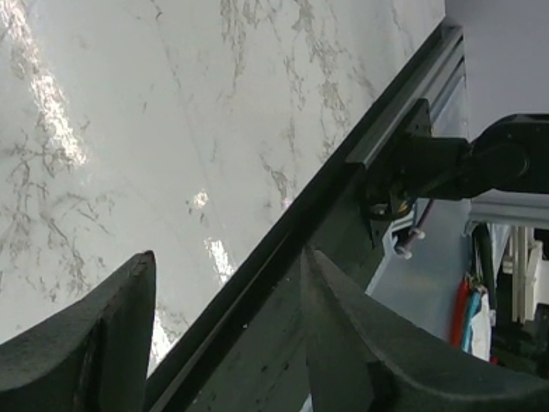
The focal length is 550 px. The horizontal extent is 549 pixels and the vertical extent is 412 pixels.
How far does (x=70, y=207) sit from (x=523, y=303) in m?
1.386

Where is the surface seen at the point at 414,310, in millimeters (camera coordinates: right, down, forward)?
(171, 127, 691)

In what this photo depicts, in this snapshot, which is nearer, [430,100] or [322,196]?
[322,196]

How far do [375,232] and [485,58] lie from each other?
393 millimetres

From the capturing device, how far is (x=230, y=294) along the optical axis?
34.9 centimetres

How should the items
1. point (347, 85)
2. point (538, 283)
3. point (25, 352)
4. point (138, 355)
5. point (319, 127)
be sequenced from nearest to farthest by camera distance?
point (25, 352) < point (138, 355) < point (319, 127) < point (347, 85) < point (538, 283)

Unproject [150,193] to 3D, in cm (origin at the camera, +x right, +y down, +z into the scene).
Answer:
(-6.2, -0.6, 27.2)

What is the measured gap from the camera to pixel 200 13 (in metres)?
0.291

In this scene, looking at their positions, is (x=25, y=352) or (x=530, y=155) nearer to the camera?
(x=25, y=352)

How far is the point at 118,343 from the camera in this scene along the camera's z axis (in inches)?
3.85

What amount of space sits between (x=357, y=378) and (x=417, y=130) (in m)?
0.555

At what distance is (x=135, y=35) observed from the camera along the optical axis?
0.825ft

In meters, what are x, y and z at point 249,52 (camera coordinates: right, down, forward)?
(-0.016, -0.093, 0.334)

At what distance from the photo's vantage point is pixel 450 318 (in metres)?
0.866

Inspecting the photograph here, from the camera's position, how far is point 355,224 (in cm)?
49.9

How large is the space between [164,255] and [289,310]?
147 mm

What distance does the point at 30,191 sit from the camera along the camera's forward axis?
0.693 feet

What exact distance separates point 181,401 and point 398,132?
35.6 centimetres

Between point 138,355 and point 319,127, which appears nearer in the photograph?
point 138,355

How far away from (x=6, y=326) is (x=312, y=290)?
0.144 meters

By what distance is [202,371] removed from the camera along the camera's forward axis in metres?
0.328

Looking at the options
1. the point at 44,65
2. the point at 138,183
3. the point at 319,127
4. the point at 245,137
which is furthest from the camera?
the point at 319,127

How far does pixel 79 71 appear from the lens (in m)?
0.226
